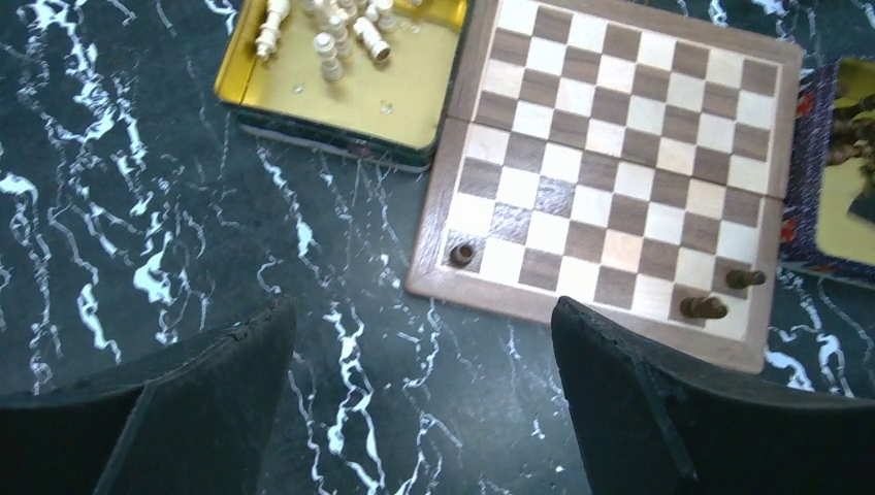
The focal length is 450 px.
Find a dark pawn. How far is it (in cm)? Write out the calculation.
Location: (706, 308)
Opposite edges: (680, 307), (726, 307)
Apparent size = 726 - 680 = 46 px
Physical size: about 3.5 cm
Distance from the camera = focal length * physical size / apparent size = 450 * 3.5 / 46 = 34.2 cm
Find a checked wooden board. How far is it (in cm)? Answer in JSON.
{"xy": [609, 185], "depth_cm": 35.9}
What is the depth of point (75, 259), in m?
0.355
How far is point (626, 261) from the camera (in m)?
0.352
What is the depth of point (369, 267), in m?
0.366
